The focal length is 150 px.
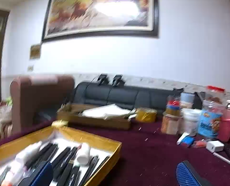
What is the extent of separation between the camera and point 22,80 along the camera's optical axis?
1.24 m

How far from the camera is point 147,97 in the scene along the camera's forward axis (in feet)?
5.41

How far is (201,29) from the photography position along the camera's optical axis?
5.338 ft

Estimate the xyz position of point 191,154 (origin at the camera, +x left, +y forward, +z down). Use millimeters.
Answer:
(-248, 393, 187)

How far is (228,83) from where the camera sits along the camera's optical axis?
1563 millimetres

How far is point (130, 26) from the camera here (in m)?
1.88

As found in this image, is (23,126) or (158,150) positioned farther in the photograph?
(23,126)

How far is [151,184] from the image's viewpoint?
25.4 centimetres

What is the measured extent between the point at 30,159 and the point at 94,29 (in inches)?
81.16

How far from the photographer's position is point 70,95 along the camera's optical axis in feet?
6.29

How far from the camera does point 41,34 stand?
89.88 inches

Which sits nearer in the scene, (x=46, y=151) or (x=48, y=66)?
(x=46, y=151)

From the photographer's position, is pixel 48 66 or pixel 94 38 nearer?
pixel 94 38

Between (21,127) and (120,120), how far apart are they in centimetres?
122.1

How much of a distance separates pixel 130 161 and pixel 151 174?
0.07 metres

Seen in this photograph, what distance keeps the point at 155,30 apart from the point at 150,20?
17.0 cm

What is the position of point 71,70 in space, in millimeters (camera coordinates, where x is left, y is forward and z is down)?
(660, 2163, -362)
